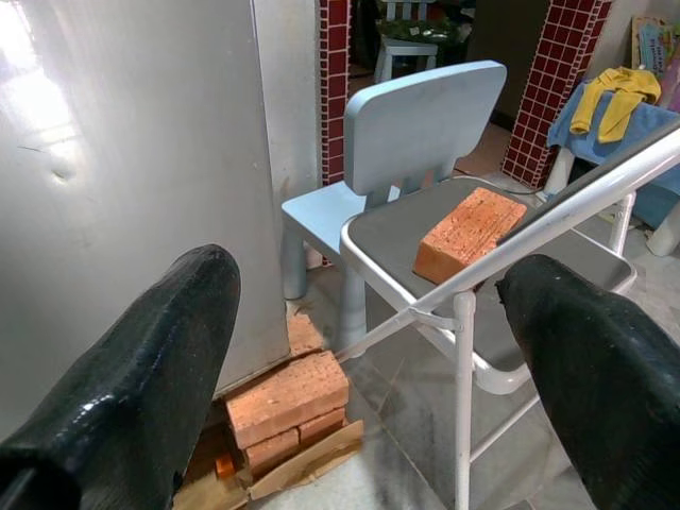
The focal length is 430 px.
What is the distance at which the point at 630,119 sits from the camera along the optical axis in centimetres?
127.2

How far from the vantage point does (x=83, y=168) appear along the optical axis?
1.296 feet

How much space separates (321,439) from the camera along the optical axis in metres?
0.784

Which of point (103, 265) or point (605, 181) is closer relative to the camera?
point (605, 181)

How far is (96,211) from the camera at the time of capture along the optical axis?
0.422m

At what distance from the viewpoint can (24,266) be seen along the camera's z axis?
0.409 metres

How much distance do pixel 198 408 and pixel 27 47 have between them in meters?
0.380

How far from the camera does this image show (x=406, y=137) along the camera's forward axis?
0.724 metres

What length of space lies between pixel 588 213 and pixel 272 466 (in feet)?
2.163

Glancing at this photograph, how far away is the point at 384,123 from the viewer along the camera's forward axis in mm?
667

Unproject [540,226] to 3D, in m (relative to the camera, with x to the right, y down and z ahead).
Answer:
(0.174, -0.021, 0.375)

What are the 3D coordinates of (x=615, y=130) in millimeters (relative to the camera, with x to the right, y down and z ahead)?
(837, -368, 1304)

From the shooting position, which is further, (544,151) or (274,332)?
(544,151)

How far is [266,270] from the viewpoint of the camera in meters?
0.607

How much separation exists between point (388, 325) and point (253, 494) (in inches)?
14.48

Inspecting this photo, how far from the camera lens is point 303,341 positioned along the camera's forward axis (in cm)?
80.0

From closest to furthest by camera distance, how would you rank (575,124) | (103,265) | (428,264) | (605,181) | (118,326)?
1. (118,326)
2. (605,181)
3. (103,265)
4. (428,264)
5. (575,124)

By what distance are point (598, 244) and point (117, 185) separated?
739 millimetres

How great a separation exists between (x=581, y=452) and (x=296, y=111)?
0.958 meters

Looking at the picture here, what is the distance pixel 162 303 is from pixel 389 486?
84.2 centimetres

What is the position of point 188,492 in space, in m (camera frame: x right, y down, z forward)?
(-0.270, 0.429, 0.762)

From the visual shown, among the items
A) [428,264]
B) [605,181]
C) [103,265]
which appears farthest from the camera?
[428,264]

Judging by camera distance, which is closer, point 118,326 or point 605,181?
point 118,326
